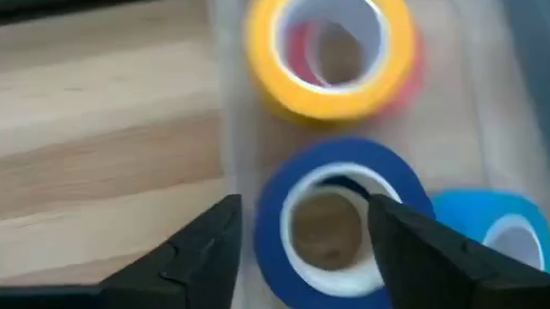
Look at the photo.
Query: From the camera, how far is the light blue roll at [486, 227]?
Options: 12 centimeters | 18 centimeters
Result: 12 centimeters
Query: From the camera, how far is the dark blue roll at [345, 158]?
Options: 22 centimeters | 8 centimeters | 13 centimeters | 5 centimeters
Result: 13 centimeters
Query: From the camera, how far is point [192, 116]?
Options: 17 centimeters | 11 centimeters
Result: 17 centimeters
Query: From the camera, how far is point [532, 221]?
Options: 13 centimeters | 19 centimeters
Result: 13 centimeters
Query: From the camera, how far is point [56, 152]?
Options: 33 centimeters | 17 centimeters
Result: 17 centimeters
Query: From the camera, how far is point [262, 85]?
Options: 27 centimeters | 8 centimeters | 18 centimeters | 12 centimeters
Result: 12 centimeters
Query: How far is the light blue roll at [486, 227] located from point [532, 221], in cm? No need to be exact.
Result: 2 centimeters
